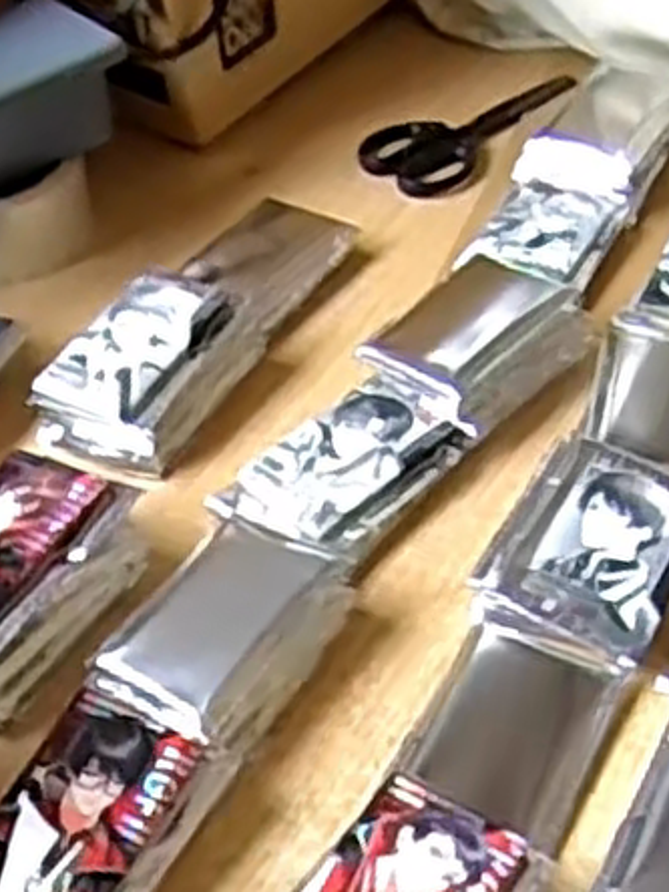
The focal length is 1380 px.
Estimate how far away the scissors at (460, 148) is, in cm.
77.9
